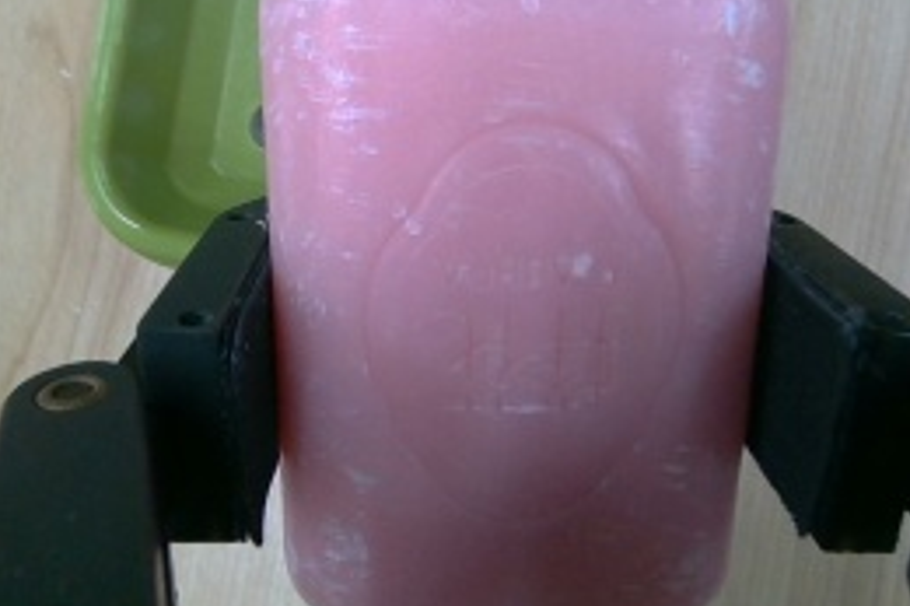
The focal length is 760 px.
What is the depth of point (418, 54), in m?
0.073
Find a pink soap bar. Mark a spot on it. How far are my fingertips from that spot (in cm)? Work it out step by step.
Where the fingertips would meet: pixel (492, 285), depth ≈ 11.2 cm
Pink soap bar: pixel (523, 82), depth ≈ 7.3 cm
Forward = object depth − fingertip depth = 7.3 − 11.2 = -3.9 cm
Right of the fingertips ≈ -0.1 cm
Down from the fingertips ≈ -2.2 cm
Total distance = √(forward² + right² + down²) = √((-3.9)² + (-0.1)² + (-2.2)²) = 4.5 cm
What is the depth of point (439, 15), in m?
0.072
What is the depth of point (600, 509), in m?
0.084
